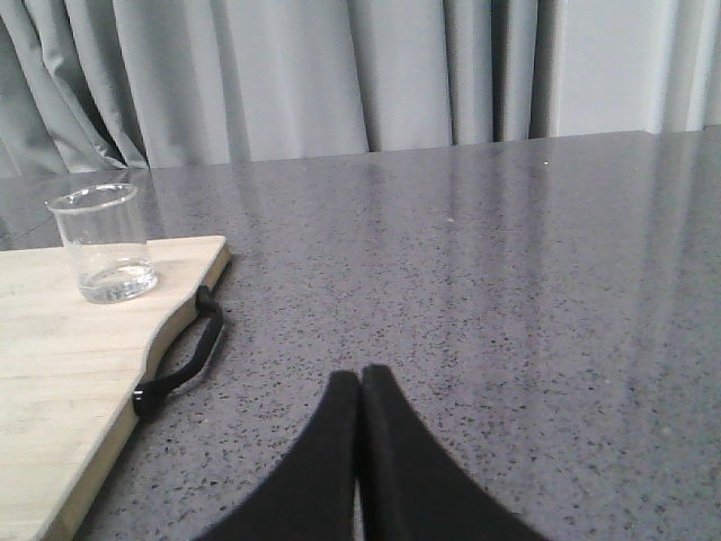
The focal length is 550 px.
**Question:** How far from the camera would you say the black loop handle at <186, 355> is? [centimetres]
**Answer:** Close to 30.7 centimetres.

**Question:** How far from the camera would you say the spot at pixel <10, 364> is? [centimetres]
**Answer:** Close to 27.9 centimetres.

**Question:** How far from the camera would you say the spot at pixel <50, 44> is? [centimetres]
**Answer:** Close to 65.3 centimetres.

